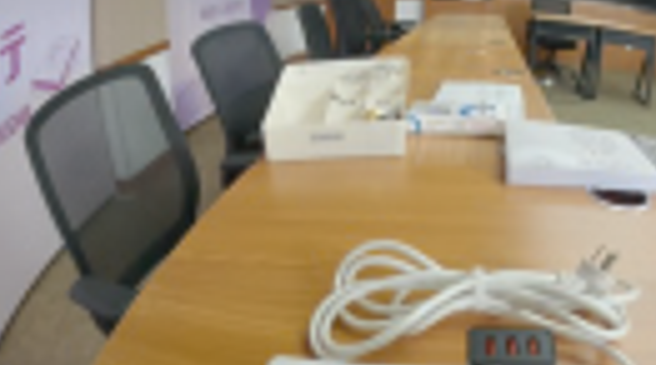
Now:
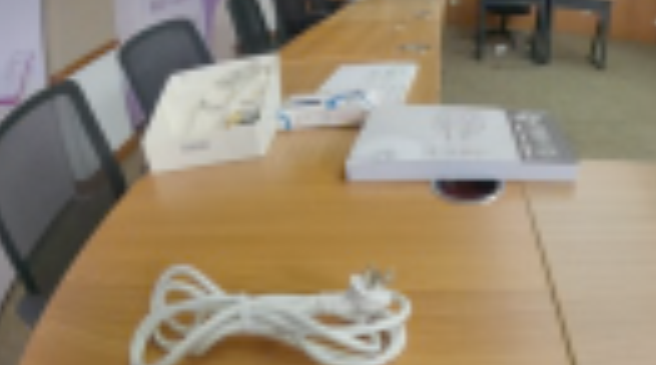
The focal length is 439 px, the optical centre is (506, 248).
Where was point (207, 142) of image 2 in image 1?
[342, 133]
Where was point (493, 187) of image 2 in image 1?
[641, 197]
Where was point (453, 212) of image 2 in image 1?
[615, 216]
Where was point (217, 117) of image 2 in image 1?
[350, 111]
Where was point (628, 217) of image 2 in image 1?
out of view
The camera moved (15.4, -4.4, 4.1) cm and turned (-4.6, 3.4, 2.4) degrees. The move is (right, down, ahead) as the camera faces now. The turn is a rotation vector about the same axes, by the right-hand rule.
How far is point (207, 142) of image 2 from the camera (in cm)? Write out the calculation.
In image 1: (342, 133)
Lens distortion: too large to triangulate
Depth by eye: about 50.8 cm
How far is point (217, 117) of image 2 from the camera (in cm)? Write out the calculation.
In image 1: (350, 111)
Lens distortion: too large to triangulate
Depth by eye: about 52.3 cm
